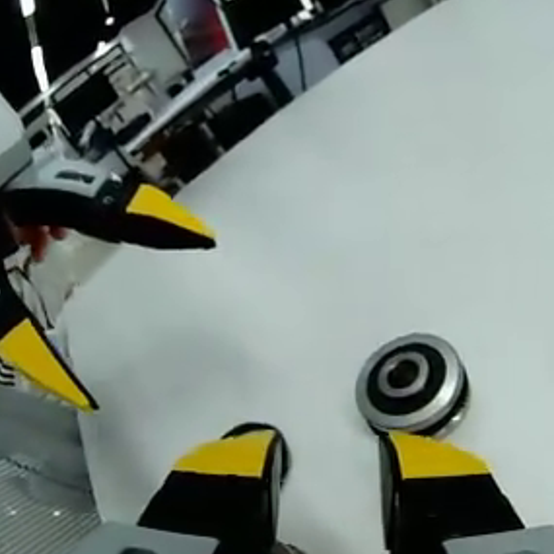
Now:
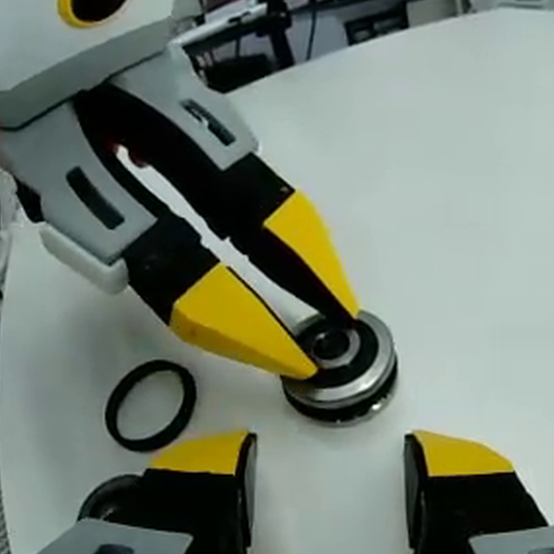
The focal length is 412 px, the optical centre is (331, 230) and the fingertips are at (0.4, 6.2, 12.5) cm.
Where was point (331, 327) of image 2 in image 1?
[398, 356]
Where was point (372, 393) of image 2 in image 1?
[448, 407]
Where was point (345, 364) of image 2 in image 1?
[419, 389]
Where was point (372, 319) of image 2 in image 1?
[428, 339]
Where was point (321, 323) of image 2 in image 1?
[389, 354]
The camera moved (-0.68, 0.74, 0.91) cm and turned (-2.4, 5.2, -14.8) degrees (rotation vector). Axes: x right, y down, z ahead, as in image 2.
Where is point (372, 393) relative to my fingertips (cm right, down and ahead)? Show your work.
Same point in image 1: (448, 407)
Lens distortion: too large to triangulate
Depth ≈ 13.0 cm
Right of the camera ≈ 1.4 cm
Down from the camera ≈ 5.5 cm
Offset = (right, down, depth) − fingertips = (1.4, 5.5, 13.0) − (0.4, 6.2, 12.5) = (1.0, -0.7, 0.5) cm
Between the fingers? yes
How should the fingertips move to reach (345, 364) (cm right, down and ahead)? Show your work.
Same point in image 1: (419, 389)
Lens distortion: too large to triangulate
Depth ≈ 13.1 cm
Right of the camera = (x − centre x) × depth / focal length = (345 − 331) × 13.1 / 412 = 0.4 cm
Down from the camera = (y − centre y) × depth / focal length = (364 − 230) × 13.1 / 412 = 4.3 cm
Offset = (right, down, depth) − fingertips = (0.4, 4.3, 13.1) − (0.4, 6.2, 12.5) = (0.0, -1.9, 0.6) cm
Between the fingers? maybe
